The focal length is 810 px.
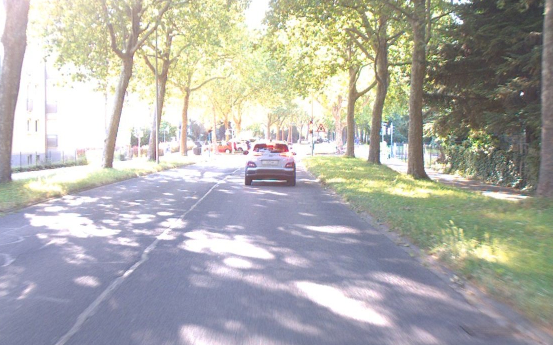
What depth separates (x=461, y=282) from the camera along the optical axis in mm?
8820

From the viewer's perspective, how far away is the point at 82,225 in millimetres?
14253

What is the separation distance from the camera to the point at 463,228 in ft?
40.0

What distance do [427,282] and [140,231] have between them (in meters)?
6.02

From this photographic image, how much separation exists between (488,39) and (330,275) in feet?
75.2

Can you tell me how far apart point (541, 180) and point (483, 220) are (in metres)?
4.21

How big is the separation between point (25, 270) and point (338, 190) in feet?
50.5

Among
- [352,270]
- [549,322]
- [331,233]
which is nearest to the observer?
[549,322]

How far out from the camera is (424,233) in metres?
12.1

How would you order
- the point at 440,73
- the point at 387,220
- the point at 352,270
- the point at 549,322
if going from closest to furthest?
1. the point at 549,322
2. the point at 352,270
3. the point at 387,220
4. the point at 440,73

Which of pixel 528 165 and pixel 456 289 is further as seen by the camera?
pixel 528 165

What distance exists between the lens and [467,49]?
36.1 metres

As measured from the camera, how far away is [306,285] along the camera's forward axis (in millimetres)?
8609

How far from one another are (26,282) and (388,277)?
13.1ft

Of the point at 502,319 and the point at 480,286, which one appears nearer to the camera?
the point at 502,319

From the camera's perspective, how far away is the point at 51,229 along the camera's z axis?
541 inches

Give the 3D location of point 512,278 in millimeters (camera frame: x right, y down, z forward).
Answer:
(2402, 1031, 8252)

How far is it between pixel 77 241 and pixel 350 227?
4726mm

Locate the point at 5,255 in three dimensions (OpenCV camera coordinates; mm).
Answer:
(-3541, 1035, 10569)

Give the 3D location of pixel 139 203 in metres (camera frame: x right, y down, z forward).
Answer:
(-3.20, 0.71, 18.91)

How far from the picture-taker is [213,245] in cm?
1174

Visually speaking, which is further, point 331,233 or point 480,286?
point 331,233

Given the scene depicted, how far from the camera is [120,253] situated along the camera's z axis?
10866 mm
